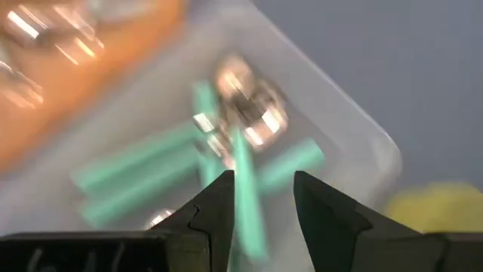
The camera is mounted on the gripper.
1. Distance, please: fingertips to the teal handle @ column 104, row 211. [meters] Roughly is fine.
My estimate: 0.17 m.
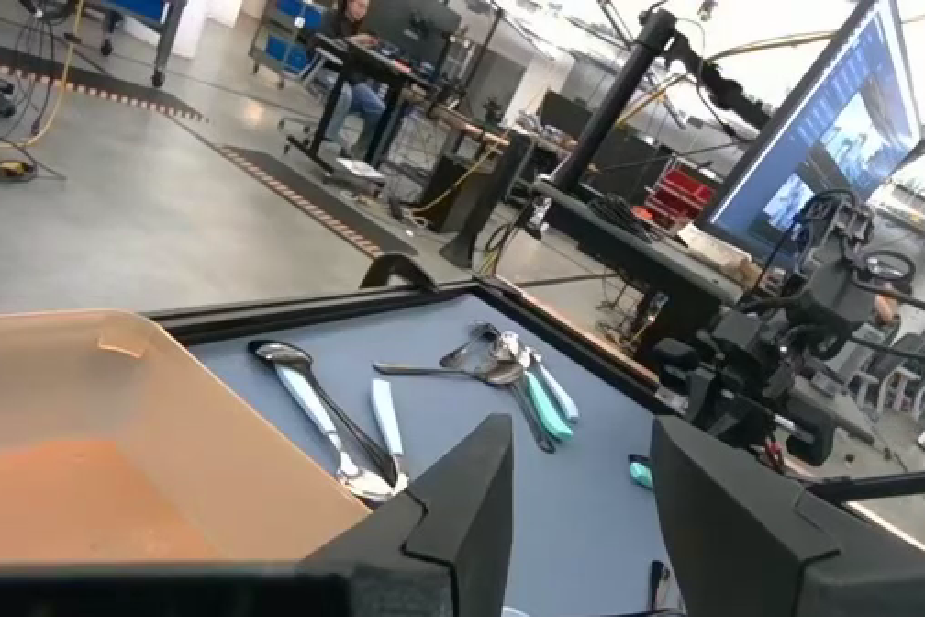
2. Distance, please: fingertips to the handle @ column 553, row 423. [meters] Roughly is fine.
My estimate: 0.45 m.
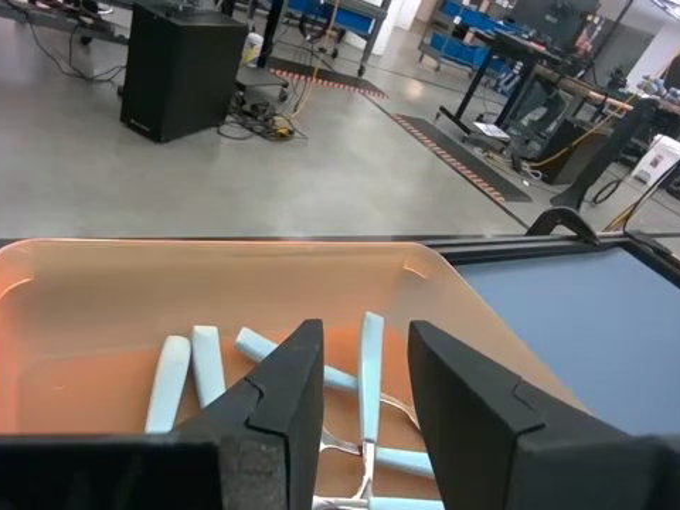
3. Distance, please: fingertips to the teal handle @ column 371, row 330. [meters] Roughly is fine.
My estimate: 0.19 m.
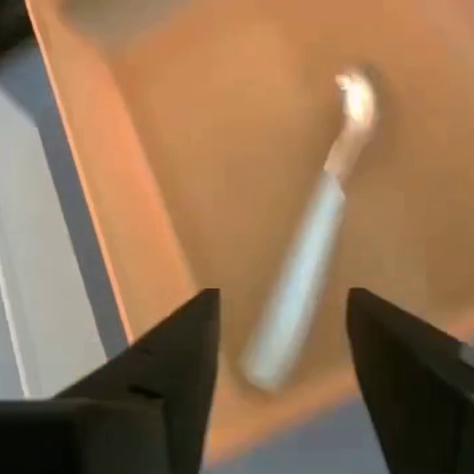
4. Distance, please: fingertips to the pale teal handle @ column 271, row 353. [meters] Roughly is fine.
My estimate: 0.09 m.
